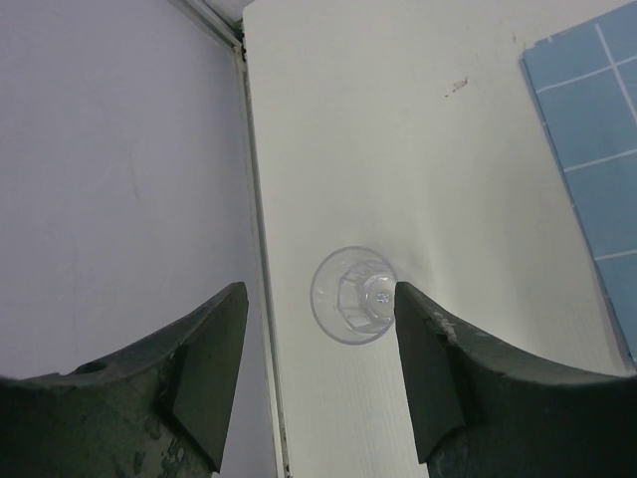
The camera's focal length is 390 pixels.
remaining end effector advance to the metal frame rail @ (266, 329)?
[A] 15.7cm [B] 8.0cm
[A]
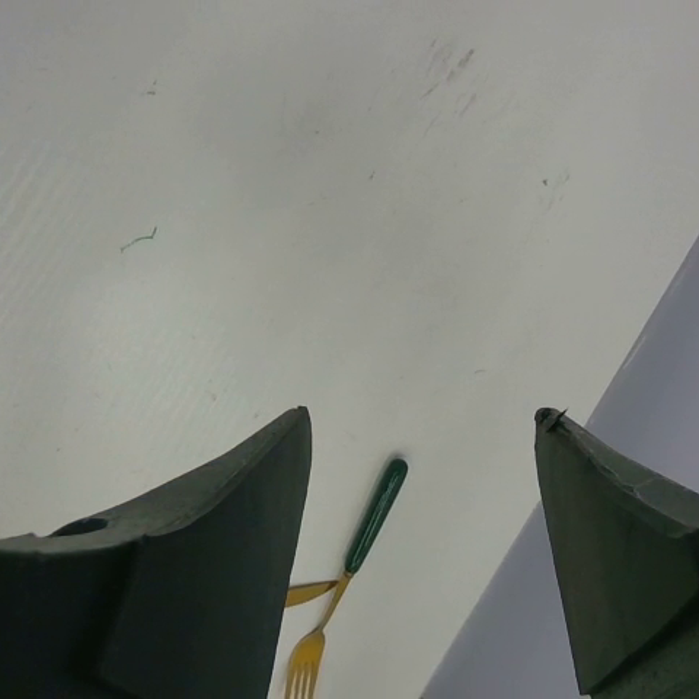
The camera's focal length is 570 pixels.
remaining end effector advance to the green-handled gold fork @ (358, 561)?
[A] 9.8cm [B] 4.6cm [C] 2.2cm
[B]
